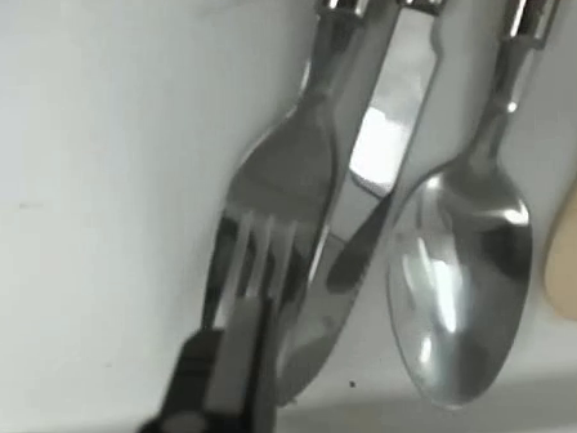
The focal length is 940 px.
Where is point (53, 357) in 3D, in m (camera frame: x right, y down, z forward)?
(-0.060, 0.037, 0.249)

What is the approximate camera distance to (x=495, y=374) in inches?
9.53

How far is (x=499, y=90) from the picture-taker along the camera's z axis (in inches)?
9.11

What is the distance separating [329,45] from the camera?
0.738 ft

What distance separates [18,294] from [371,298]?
0.090 meters

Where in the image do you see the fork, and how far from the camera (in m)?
(286,165), 0.233 m

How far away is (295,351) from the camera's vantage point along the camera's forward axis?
0.814ft

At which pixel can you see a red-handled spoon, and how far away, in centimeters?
[464, 273], 24.1 centimeters

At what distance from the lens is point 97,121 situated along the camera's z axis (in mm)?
229

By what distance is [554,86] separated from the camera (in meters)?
0.237

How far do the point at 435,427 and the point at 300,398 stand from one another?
0.037 meters

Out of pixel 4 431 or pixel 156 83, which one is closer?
pixel 156 83

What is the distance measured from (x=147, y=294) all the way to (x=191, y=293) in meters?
0.011

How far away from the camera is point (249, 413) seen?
12.3 centimetres

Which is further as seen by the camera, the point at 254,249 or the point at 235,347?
the point at 254,249

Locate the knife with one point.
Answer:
(385, 112)

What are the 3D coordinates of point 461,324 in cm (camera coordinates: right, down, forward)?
(4.5, 2.8, 24.2)

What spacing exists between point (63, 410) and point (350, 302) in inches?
3.21

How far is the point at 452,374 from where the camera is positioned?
0.803 ft
